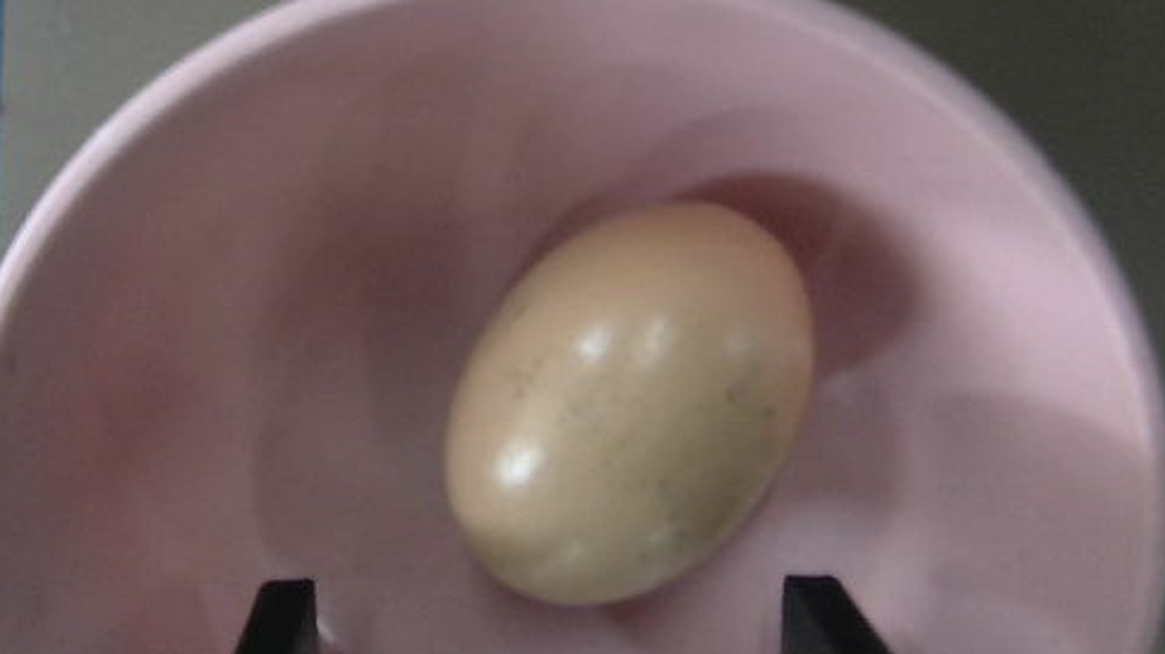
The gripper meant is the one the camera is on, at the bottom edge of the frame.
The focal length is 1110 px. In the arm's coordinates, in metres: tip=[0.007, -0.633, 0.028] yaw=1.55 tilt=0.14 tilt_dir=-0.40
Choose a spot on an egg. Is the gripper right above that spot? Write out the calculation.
Egg: pixel (631, 396)
Spot straight below the gripper: (543, 581)
Offset right in the image: about 0.010 m
Offset up in the image: about 0.043 m
Image right, in the arm's axes = (cos(yaw), sin(yaw)) = (cos(1.55), sin(1.55)) = (0.021, 1.000)
Image up, in the arm's axes = (-sin(yaw), cos(yaw)) = (-1.000, 0.021)
Move = offset right * image right + offset up * image up = 0.010 * (0.021, 1.000) + 0.043 * (-1.000, 0.021) = (-0.043, 0.011) m
New position = tip + move = (0.007, -0.633) + (-0.043, 0.011) = (-0.036, -0.622) m
Distance to move = sqrt((-0.043)^2 + 0.011^2) = 0.044 m
Lined up (within 0.02 m)? 0.044 >= 0.02, so no
